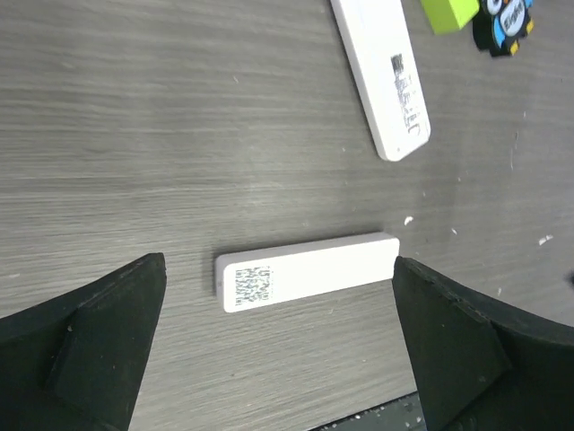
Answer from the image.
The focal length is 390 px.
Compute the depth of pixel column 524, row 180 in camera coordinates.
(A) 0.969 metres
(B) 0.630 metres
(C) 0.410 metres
(C)
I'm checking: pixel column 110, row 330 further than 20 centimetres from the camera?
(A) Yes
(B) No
(B)
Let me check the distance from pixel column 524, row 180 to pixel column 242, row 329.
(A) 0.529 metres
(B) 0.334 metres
(B)
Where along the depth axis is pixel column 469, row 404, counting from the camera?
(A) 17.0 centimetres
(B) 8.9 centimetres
(B)
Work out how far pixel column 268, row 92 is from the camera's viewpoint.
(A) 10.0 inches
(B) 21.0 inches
(A)
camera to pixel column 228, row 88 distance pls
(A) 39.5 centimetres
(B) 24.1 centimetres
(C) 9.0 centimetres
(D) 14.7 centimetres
(B)
